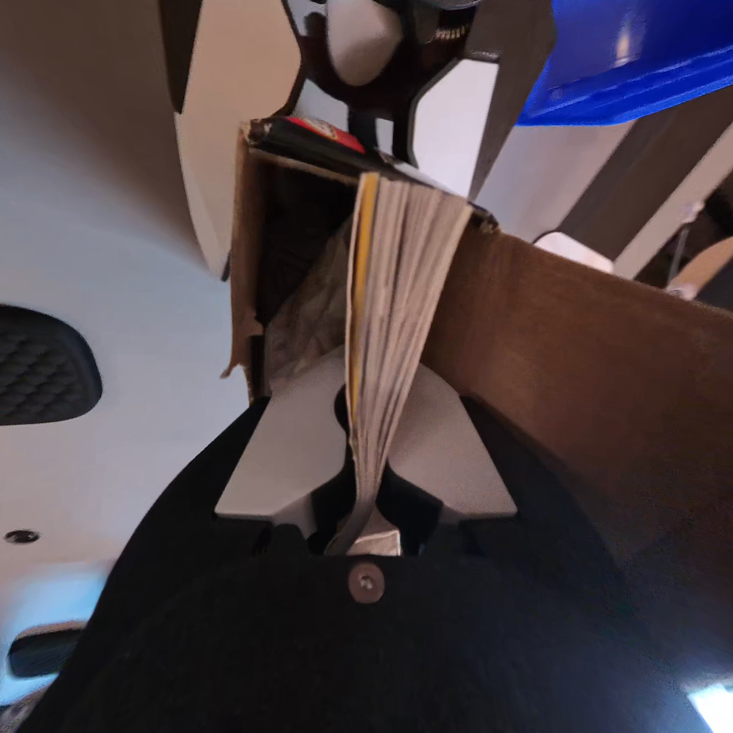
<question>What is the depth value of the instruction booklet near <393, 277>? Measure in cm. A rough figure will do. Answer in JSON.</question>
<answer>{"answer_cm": 6}</answer>
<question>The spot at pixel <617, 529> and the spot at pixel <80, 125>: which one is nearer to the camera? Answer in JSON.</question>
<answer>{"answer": "spot at pixel <617, 529>"}</answer>
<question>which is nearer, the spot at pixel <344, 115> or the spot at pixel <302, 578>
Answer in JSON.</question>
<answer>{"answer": "spot at pixel <302, 578>"}</answer>
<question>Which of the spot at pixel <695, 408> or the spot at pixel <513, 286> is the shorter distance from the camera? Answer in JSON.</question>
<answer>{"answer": "spot at pixel <695, 408>"}</answer>
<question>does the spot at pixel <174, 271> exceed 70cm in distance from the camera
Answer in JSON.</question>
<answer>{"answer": false}</answer>
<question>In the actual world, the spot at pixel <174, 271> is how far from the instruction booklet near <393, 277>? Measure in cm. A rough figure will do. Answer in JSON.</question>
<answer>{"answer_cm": 30}</answer>
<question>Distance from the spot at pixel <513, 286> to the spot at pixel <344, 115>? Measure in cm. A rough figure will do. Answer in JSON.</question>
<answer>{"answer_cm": 26}</answer>
